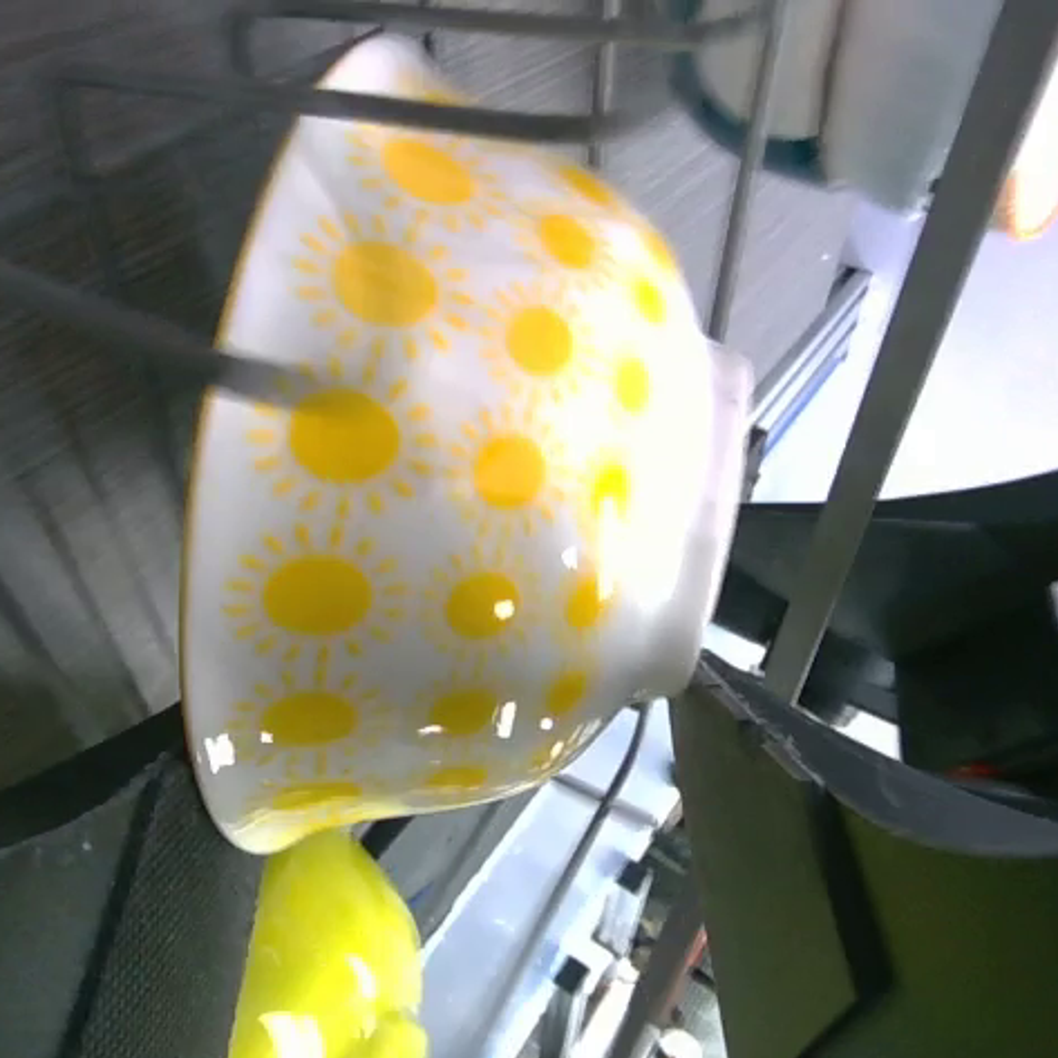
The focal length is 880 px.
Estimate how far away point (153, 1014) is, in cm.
8.6
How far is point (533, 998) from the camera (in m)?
0.759
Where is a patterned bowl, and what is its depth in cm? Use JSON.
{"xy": [452, 558], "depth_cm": 9.1}
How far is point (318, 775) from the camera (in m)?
0.100
